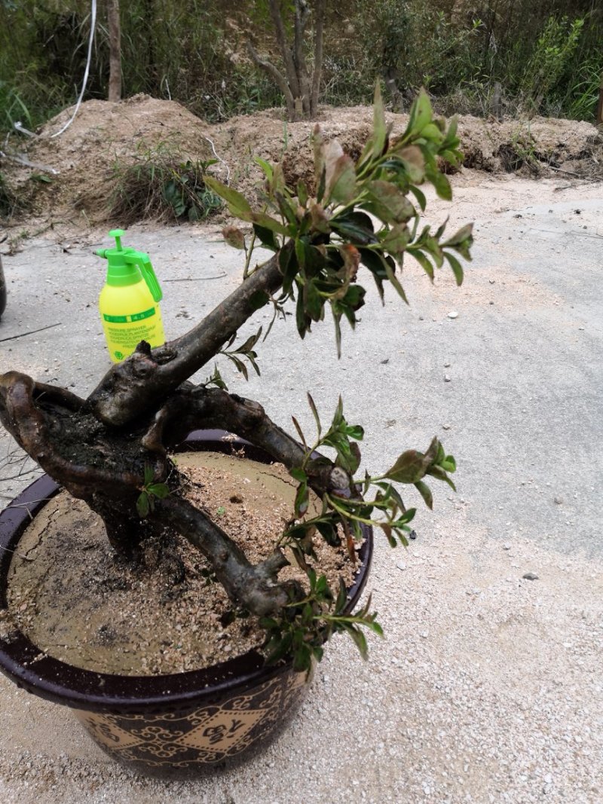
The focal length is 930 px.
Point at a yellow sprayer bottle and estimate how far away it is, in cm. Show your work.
Location: (130, 300)
Edge pixels: (121, 229), (131, 353)
Apparent size = sqrt((131 - 121)^2 + (353 - 229)^2) = 124 px
Actual size: about 28.4 cm
Distance = focal length * actual size / apparent size = 930 * 28.4 / 124 = 213.0 cm
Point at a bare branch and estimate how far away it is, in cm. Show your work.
Location: (243, 427)
Edge pixels: (166, 405), (351, 478)
Apparent size = sqrt((351 - 166)^2 + (478 - 405)^2) = 199 px
Actual size: about 26.1 cm
Distance = focal length * actual size / apparent size = 930 * 26.1 / 199 = 122.0 cm
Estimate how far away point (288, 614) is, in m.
1.109
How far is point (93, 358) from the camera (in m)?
2.556
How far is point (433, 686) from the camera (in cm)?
155.9
